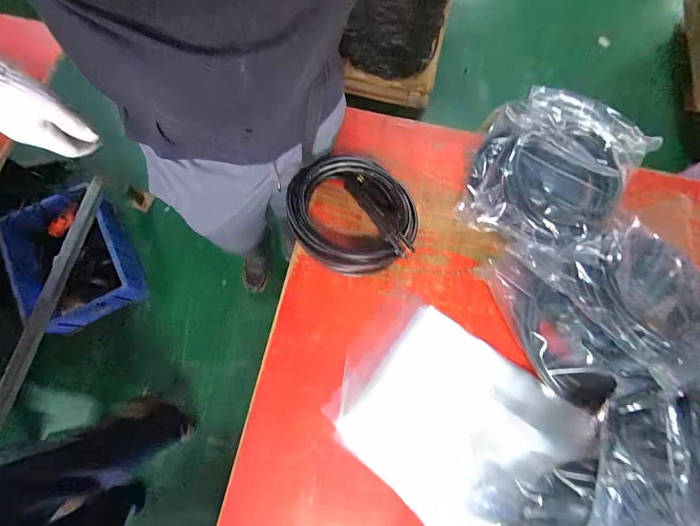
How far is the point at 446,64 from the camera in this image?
6.025 ft

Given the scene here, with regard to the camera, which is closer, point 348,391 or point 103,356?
point 348,391

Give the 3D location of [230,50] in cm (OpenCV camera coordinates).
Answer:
(-12.2, -21.8, 34.5)

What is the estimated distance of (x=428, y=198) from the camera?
0.699m

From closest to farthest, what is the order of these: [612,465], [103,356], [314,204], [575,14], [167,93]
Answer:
[167,93]
[612,465]
[314,204]
[103,356]
[575,14]

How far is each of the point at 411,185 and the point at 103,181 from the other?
1.319 m

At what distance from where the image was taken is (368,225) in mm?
684

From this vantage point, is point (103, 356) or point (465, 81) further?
point (465, 81)

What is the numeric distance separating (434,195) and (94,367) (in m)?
1.454

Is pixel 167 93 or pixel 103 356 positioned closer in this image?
pixel 167 93

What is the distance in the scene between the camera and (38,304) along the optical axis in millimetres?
1220

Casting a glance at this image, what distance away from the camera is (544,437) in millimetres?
542

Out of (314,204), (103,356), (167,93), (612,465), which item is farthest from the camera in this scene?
(103,356)

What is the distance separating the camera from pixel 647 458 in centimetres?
46.4

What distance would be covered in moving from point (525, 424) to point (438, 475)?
0.167m

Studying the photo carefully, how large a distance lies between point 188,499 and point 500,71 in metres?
2.456

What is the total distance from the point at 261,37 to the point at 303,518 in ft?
2.209

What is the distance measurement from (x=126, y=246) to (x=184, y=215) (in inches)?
37.77

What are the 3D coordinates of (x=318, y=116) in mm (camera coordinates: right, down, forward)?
(-55, -251, 579)

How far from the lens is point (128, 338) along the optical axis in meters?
1.420

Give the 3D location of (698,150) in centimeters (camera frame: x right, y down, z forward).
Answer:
(168.1, -54.2, 162.8)

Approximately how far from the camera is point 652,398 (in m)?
0.529

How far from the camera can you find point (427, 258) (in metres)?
0.667
